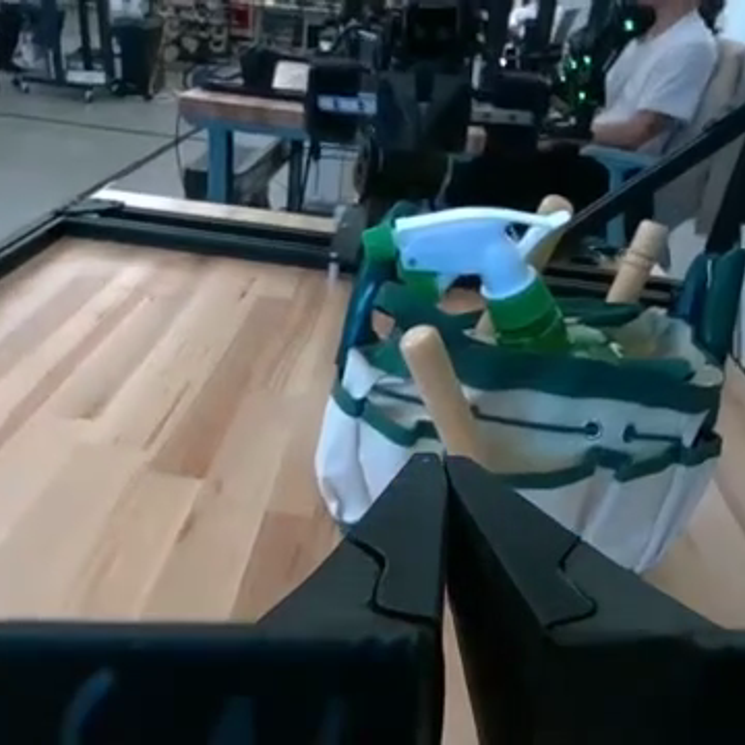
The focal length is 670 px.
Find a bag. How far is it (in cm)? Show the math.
Pixel: (594, 425)
Endpoints: (333, 389), (719, 452)
Size in pixels = √((719 - 333)² + (452 - 389)²) = 391 px
Actual size ≈ 20.0 cm
Depth = focal length · actual size / size in pixels = 670 · 20.0 / 391 = 34.3 cm
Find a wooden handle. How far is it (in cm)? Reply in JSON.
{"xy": [421, 344], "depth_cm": 27.8}
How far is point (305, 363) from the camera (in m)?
0.573
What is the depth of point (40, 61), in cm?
459.7
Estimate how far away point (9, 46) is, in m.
4.563
